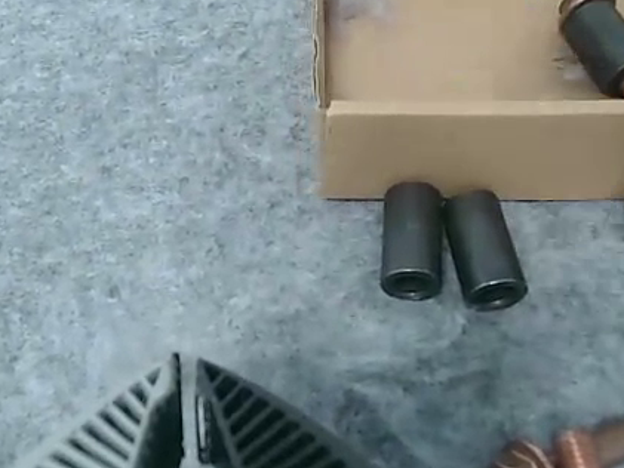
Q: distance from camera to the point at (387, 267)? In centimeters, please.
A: 18.8
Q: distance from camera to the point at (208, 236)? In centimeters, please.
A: 20.6
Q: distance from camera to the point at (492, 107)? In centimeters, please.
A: 18.4
